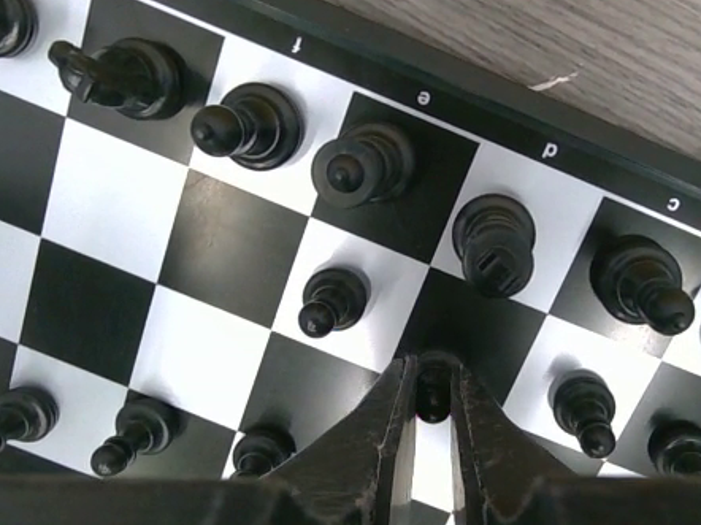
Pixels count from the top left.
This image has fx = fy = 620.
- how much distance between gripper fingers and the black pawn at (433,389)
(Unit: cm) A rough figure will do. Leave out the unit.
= 1
